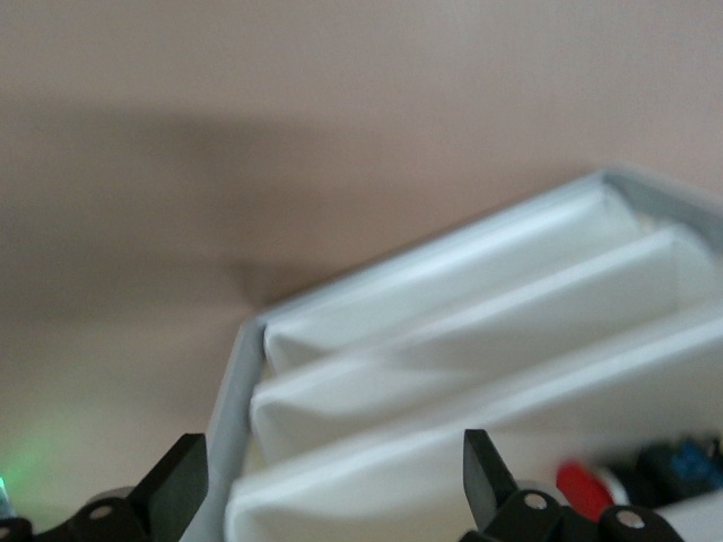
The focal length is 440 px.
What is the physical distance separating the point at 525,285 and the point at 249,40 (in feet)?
0.670

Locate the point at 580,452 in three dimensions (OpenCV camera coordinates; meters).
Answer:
(0.097, 0.080, 0.197)

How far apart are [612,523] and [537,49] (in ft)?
0.832

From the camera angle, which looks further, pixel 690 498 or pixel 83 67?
pixel 83 67

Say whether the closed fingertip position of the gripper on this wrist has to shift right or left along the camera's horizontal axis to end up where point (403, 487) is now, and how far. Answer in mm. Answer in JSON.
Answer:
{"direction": "right", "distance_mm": 28}

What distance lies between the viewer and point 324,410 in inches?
10.24

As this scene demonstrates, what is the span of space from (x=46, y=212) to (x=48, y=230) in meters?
0.013

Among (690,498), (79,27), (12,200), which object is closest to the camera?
(690,498)

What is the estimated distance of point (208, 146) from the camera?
0.272 metres

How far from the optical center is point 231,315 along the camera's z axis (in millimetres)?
335

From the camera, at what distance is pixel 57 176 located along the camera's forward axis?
0.902 feet

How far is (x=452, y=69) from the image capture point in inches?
10.23

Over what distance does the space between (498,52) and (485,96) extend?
0.082 ft

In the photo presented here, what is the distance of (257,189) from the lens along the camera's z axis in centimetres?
28.8

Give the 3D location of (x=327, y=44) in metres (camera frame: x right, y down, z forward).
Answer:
(-0.022, -0.133, 0.249)

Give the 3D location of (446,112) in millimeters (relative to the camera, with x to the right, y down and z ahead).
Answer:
(51, -102, 272)

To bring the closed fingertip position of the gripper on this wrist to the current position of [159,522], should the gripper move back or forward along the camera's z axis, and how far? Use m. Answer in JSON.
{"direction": "back", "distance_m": 0.050}

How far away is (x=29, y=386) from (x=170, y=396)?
110 mm

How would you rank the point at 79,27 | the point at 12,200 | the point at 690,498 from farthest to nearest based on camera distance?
1. the point at 12,200
2. the point at 79,27
3. the point at 690,498

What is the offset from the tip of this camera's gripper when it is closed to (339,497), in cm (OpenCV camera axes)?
(-0.1, 3.7, 3.1)

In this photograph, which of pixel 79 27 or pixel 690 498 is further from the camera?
pixel 79 27

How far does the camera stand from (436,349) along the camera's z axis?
0.800 ft

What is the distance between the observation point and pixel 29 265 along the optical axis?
11.96 inches

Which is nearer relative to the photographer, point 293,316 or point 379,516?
point 379,516

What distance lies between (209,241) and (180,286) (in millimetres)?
45

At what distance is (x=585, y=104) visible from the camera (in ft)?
0.902

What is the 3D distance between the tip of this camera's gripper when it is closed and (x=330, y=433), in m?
0.108
